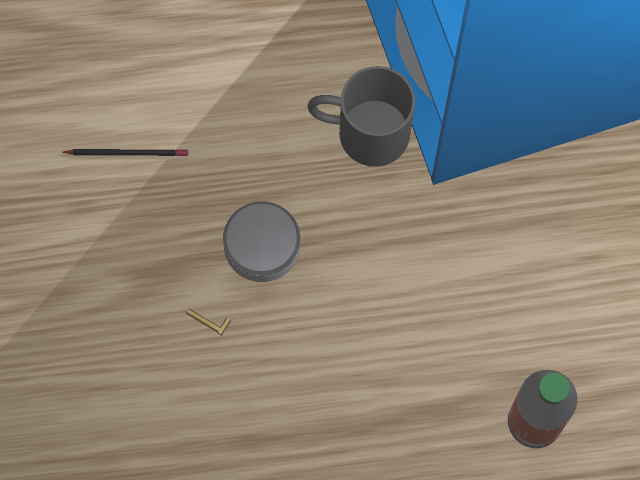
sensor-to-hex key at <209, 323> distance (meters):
2.19
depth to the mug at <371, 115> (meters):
2.26
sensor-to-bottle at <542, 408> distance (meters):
2.02
